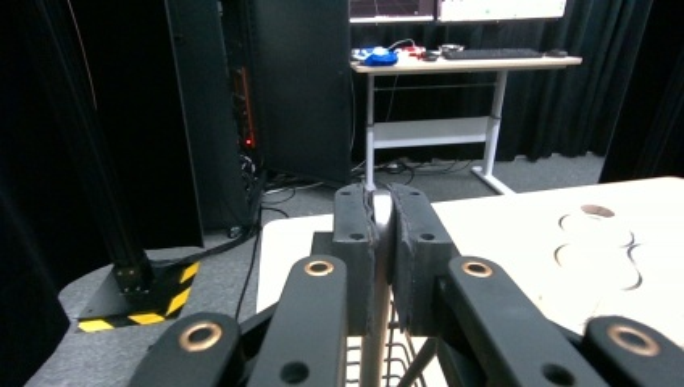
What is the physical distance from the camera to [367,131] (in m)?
1.90

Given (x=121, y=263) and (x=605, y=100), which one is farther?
(x=605, y=100)

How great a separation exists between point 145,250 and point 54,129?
1.969 ft

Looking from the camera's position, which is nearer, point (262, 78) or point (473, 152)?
point (262, 78)

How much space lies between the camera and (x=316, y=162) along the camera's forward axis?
1909 millimetres

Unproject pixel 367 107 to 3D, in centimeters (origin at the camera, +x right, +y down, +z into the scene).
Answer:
(12.6, -46.3, 185.0)

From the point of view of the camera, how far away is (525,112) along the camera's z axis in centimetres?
227.4

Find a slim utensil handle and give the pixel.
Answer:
(381,212)

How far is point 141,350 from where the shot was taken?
1.11m

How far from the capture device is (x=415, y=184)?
2127 mm

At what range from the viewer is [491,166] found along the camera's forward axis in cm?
210.4

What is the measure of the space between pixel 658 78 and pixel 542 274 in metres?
1.34

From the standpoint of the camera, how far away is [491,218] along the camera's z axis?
0.57 m

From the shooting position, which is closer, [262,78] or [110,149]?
[110,149]

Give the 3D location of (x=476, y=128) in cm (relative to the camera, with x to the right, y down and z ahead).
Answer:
(78.5, -39.2, 205.6)

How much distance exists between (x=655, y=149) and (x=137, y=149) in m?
1.92

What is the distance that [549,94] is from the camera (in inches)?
87.42

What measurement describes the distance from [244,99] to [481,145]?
1556mm
